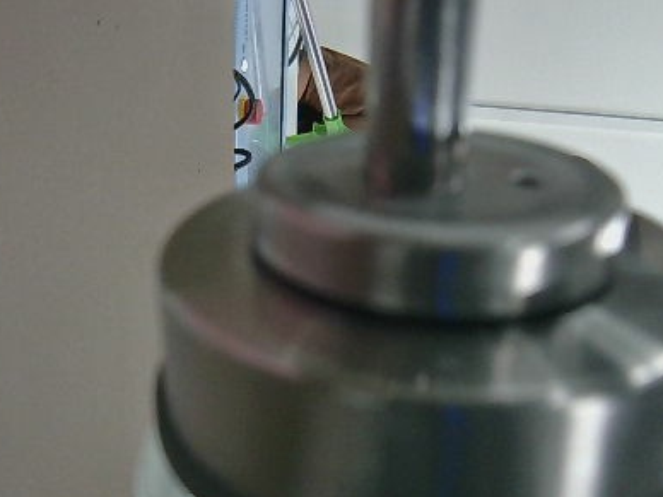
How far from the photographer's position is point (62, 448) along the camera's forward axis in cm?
38.5

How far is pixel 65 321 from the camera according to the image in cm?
37.5

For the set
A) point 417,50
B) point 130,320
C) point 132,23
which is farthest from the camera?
point 130,320

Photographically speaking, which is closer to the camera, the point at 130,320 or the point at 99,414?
the point at 99,414

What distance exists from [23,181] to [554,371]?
225 mm

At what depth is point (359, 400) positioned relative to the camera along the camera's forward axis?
0.672ft

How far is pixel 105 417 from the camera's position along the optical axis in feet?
1.42

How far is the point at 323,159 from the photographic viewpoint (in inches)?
10.74

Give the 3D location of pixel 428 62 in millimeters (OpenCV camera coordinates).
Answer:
(26, -50, 214)

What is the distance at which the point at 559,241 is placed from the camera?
240 millimetres

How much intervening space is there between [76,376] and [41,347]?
0.135 feet

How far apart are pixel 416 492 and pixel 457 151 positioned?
10.0 centimetres

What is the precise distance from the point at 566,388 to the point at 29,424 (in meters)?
0.24

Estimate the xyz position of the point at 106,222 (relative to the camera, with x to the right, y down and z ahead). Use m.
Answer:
(-0.117, -0.013, 0.408)

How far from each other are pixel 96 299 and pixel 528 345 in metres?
0.25

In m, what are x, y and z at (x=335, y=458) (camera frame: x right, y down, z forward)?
(0.001, 0.056, 0.210)

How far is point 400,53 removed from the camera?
21.4cm

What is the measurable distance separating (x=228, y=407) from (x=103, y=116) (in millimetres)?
217

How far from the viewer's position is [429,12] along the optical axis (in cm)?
20.5

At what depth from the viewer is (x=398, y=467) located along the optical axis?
207 mm

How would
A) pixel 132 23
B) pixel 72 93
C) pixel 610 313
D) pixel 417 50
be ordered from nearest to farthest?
pixel 417 50, pixel 610 313, pixel 72 93, pixel 132 23

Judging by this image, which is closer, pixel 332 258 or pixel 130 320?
pixel 332 258

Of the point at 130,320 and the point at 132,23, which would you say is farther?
the point at 130,320
